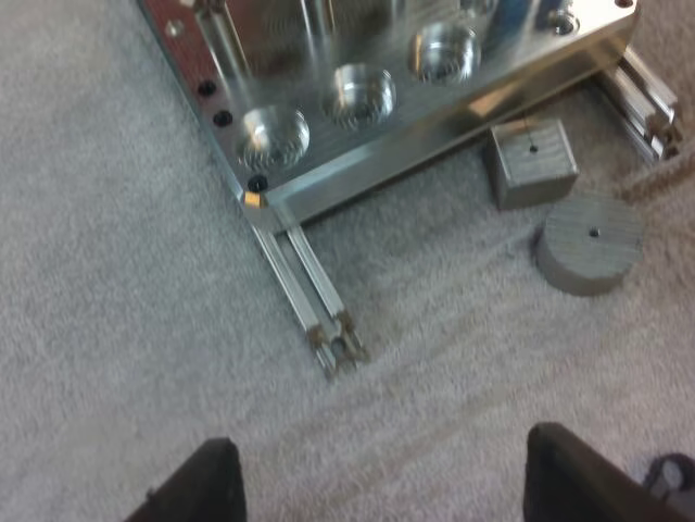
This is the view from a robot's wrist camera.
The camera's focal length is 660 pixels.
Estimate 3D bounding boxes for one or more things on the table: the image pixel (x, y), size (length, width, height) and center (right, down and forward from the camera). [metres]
1. metal rail: [329, 328]; [0.087, 0.025, 0.023]; [-0.020, 0.020, 0.362] m
2. metal rail: [648, 110]; [0.062, 0.027, 0.024]; [0.173, -0.088, 0.389] m

